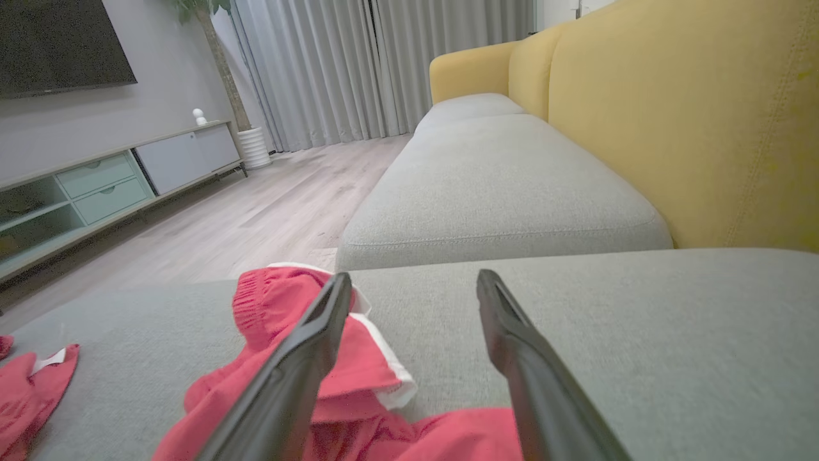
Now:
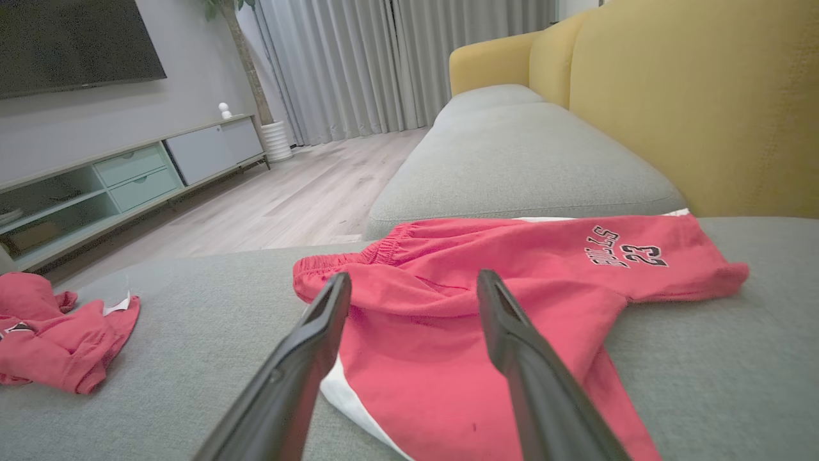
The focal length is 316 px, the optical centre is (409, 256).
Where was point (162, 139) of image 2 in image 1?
[131, 148]
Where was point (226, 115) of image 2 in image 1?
[201, 121]
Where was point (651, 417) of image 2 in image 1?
out of view
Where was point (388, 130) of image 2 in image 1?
[369, 137]
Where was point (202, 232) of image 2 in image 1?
[173, 245]
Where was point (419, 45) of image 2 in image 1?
[399, 52]
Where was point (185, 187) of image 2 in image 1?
[156, 197]
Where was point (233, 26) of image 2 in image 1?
[209, 30]
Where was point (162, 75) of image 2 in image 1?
[132, 80]
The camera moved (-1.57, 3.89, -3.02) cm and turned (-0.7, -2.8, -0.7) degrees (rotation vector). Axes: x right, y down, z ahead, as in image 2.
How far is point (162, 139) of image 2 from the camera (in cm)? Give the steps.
Same point in image 1: (131, 148)
Lens distortion: too large to triangulate
Depth ~ 194.7 cm
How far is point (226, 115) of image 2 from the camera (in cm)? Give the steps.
Same point in image 1: (201, 121)
Lens distortion: small
Corrected for the turn = (201, 121) rotated by (0.7, 2.8, 0.7) degrees = (223, 118)
Disparity in x = 223 - 226 = -3 px, too small to triangulate
Depth ~ 268.3 cm
